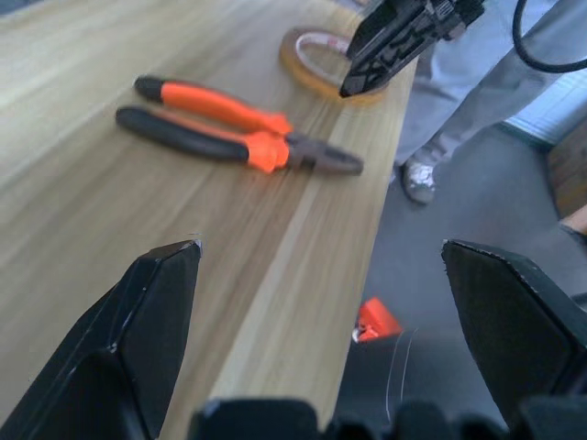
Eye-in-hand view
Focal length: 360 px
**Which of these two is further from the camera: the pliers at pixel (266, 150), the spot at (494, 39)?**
The spot at (494, 39) is more distant.

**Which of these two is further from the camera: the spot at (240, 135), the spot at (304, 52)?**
The spot at (304, 52) is more distant.

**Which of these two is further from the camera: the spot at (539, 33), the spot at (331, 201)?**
The spot at (539, 33) is more distant.

